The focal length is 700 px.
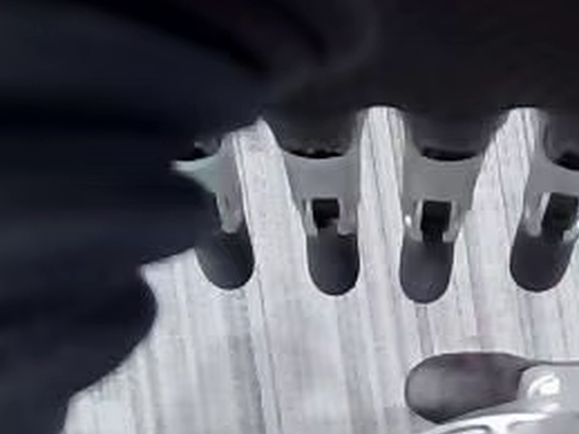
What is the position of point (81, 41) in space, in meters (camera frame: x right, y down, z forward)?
(-0.014, -0.011, 0.052)

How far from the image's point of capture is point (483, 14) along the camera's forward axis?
8.0cm

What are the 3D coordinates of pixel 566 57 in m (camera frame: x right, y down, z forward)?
(0.033, -0.019, 0.088)

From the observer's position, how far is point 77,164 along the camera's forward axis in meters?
0.056

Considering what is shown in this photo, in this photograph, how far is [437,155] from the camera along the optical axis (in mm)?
133

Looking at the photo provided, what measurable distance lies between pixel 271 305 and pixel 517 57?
527mm

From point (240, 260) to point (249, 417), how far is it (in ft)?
1.447

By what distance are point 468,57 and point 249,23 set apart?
0.118 ft

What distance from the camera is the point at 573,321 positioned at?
1.838 feet

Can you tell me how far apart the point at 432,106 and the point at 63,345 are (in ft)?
0.196

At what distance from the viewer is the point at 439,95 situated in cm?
9.5

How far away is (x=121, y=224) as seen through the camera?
5.9 centimetres

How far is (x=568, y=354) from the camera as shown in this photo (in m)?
0.557

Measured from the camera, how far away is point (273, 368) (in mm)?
595

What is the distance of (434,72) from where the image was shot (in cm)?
8.9

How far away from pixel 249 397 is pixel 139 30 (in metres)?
0.565

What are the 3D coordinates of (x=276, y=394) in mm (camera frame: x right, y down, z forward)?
(-12, 152, 590)
